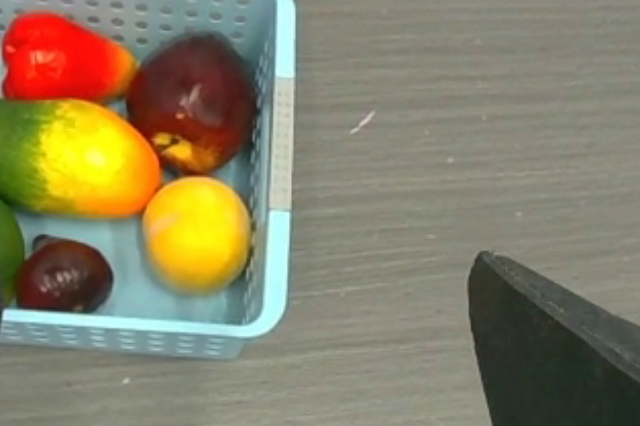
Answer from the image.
- After trading the spots of the red apple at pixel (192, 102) and the dark purple fruit at pixel (66, 276), which way would the red apple have moved in the picture, left or right?
- left
- Which direction, left or right, should a viewer glance to move from the red apple over to the dark purple fruit at pixel (66, 276) in this picture?
- left
- If you cropped rows off the bottom of the photo one at a time, which of the red apple or the dark purple fruit at pixel (66, 276) would disappear first?
- the dark purple fruit
- Which of the dark purple fruit at pixel (66, 276) or the red apple sits with a smaller gap to the image's upper border?
- the red apple
